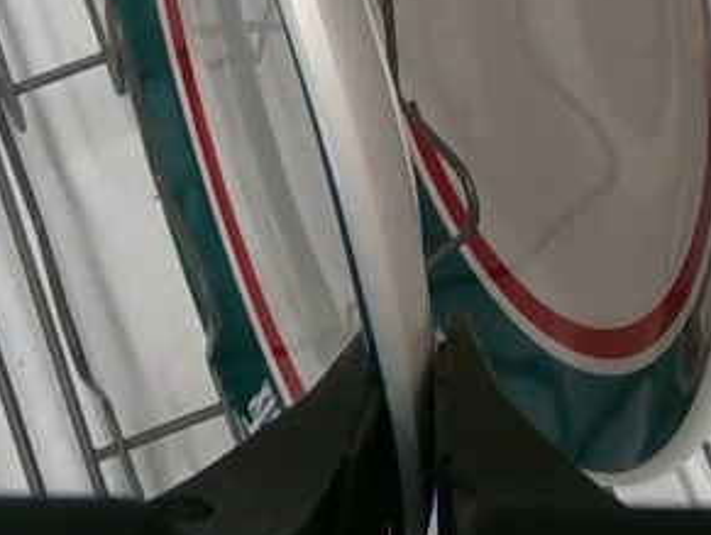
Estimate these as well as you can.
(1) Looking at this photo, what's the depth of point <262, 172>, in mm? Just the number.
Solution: 207
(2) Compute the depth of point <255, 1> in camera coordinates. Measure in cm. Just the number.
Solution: 18.5
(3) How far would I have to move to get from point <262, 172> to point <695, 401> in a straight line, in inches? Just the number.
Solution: 4.0
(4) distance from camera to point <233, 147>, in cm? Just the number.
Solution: 21.7
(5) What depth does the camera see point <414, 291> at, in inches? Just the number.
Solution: 4.6
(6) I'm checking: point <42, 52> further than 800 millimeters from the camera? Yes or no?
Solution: No
